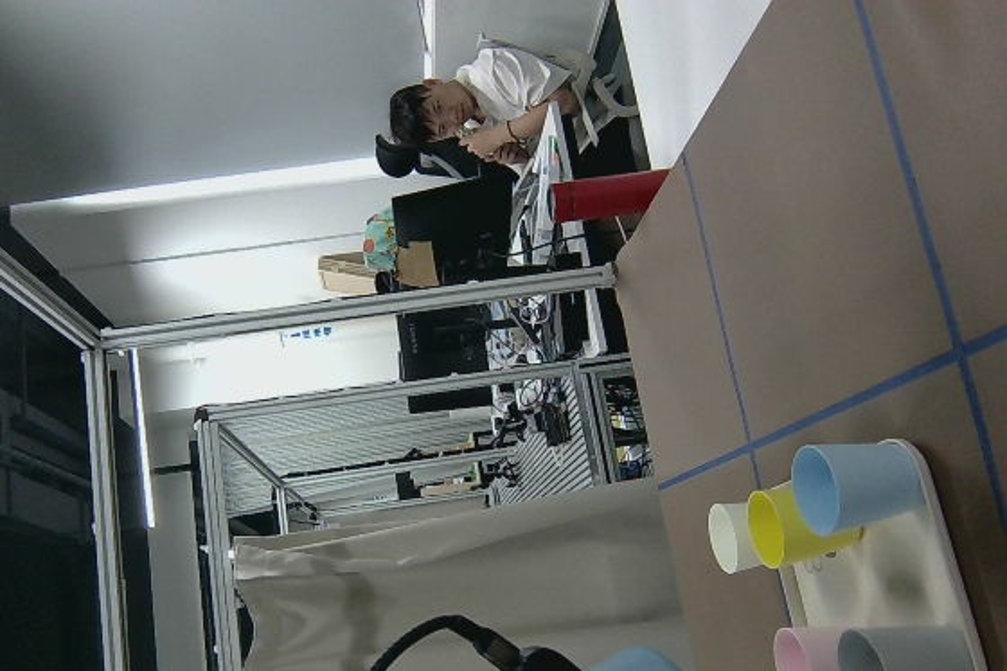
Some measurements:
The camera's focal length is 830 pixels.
Q: Can I get the width of the cup at pixel (849, 486)?
A: About 6.3 centimetres, judging by the image.
Q: What is the longest dimension of the cup at pixel (849, 486)?
A: My estimate is 9.8 centimetres.
Q: How far is the cup at pixel (849, 486) from where the picture was taken?
A: Roughly 65.8 centimetres from the viewpoint.
